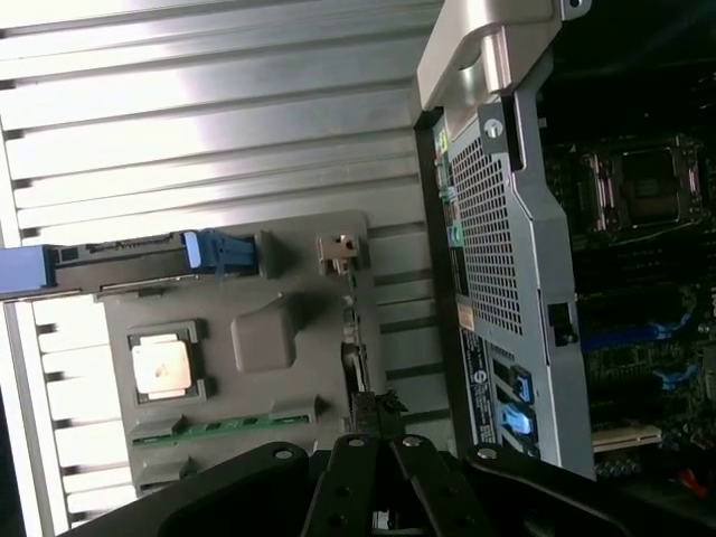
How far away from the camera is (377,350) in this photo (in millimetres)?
365

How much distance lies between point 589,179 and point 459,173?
0.127 metres

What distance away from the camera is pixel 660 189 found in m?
0.350

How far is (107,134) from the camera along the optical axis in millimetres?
359

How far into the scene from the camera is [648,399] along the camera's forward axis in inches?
14.06

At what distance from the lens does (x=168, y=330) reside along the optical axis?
1.133 feet

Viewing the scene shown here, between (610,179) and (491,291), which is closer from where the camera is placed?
(491,291)

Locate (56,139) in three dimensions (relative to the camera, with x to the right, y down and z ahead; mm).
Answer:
(-247, -111, 358)

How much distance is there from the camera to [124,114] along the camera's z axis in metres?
0.359

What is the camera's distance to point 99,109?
358 millimetres

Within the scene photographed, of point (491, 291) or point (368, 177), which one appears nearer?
point (491, 291)

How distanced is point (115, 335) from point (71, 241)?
0.087 m

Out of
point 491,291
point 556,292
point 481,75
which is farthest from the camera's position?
point 491,291

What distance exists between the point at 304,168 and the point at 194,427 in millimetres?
228

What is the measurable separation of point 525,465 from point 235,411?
30.6cm

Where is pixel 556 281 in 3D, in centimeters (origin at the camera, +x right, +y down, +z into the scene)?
(9.1, 0.3, 20.0)

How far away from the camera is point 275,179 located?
0.363 metres

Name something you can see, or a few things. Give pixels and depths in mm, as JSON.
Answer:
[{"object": "gpu", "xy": [352, 331], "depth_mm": 291}, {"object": "tray", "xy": [303, 303], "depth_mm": 360}]
